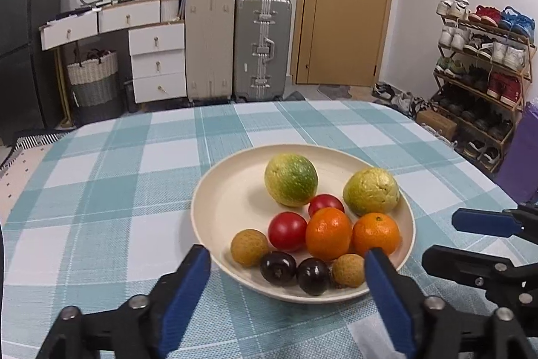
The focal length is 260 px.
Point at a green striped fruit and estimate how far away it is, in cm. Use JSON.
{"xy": [290, 173], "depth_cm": 22.3}
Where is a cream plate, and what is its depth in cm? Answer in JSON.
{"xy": [231, 200], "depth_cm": 24.7}
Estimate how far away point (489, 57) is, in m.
1.027
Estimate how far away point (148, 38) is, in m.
1.192
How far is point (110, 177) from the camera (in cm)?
26.4
